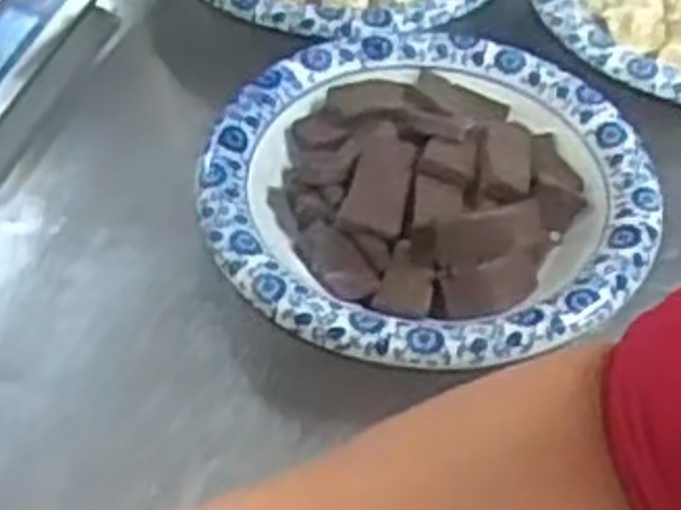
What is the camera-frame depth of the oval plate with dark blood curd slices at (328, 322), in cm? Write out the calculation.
Edges: (194, 199), (663, 199)
True size across the line of sight: about 23.2 cm
Size in the image = 663 - 194 = 469 px
Focal length: about 1270 px
Distance from the camera = focal length * true size / size in the image = 1270 * 23.2 / 469 = 62.8 cm
